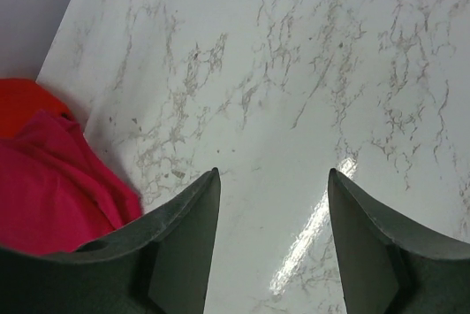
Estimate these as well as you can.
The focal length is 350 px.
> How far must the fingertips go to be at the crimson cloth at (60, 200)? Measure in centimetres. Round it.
40 centimetres
